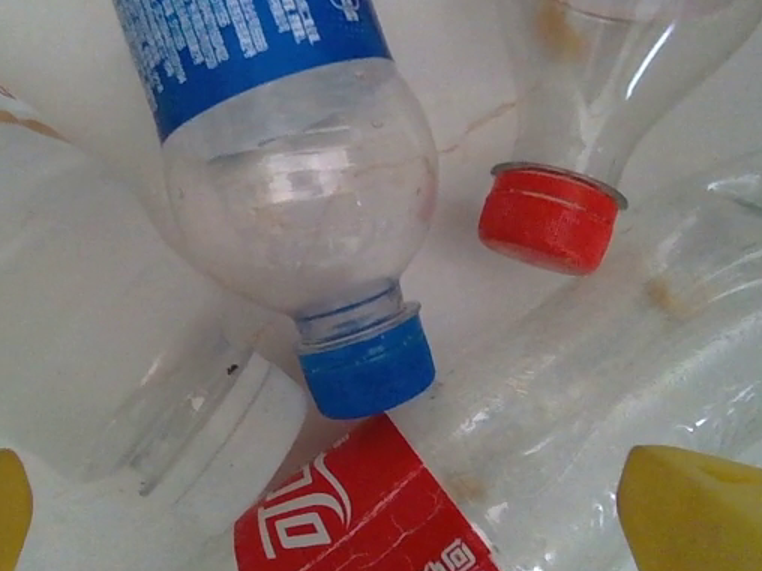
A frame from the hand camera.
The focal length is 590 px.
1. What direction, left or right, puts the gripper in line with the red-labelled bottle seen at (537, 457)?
right
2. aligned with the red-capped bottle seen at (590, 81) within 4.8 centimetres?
no
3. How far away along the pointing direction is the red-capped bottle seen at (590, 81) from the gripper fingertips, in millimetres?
81 millimetres
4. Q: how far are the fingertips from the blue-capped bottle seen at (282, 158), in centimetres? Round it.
6 centimetres
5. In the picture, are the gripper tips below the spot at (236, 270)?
yes
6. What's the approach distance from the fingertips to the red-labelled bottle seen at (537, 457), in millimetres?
23 millimetres
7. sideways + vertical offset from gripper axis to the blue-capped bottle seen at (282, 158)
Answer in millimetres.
8 millimetres to the left / 39 millimetres up
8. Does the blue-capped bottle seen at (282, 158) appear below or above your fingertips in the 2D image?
above
